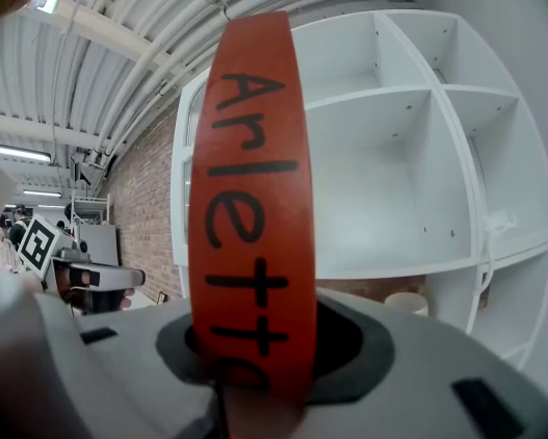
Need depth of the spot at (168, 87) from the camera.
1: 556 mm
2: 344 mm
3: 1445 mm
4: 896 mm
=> 4
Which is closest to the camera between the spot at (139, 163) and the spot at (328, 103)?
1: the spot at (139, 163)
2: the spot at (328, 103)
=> 2
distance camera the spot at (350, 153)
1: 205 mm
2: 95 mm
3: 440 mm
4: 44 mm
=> 3
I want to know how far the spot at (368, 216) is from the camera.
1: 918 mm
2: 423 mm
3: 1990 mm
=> 2
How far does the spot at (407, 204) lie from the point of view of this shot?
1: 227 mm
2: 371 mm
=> 2
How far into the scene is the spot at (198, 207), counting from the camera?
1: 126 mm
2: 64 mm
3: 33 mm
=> 2
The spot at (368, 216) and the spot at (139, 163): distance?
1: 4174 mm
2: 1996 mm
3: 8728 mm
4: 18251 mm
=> 2
